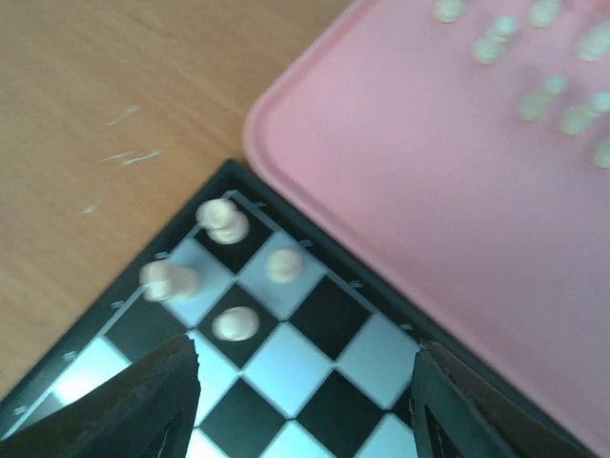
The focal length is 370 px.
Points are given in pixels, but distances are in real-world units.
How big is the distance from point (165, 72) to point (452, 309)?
21.5 centimetres

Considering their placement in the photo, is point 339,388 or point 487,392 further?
point 339,388

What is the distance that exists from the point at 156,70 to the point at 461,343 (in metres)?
0.231

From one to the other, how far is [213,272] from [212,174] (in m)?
0.060

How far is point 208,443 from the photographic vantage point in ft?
0.559

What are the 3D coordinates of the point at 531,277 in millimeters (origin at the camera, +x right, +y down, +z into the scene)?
(122, 26, 199)

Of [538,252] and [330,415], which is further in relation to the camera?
[538,252]

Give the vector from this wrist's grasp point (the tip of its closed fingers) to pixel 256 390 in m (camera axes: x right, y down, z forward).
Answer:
(-0.024, 0.042, 0.080)

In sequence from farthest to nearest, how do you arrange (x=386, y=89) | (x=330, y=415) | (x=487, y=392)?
(x=386, y=89)
(x=330, y=415)
(x=487, y=392)

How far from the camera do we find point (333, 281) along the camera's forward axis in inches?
7.29

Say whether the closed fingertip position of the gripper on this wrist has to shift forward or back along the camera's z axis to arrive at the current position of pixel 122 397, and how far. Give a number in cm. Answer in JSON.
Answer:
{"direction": "back", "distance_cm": 3.3}

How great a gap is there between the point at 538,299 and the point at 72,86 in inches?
11.61

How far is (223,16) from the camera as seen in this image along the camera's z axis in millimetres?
234

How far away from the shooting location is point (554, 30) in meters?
0.228

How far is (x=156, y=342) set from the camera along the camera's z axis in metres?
0.179

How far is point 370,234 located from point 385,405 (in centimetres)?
8.5

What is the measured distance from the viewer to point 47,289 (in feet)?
0.658

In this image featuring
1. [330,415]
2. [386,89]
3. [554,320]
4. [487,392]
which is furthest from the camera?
[386,89]

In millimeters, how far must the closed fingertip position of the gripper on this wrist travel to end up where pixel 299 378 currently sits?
89

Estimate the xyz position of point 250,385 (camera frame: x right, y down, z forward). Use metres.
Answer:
(-0.026, 0.074, 0.175)

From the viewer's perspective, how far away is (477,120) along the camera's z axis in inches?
8.54

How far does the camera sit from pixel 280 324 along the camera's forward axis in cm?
18.1

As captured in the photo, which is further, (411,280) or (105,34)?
(105,34)

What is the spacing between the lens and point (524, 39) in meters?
0.227

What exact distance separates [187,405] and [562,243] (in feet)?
0.680

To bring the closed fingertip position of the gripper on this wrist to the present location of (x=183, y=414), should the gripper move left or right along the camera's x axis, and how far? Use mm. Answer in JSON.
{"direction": "left", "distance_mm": 29}

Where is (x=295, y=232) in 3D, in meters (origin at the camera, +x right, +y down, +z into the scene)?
(-0.005, 0.002, 0.190)
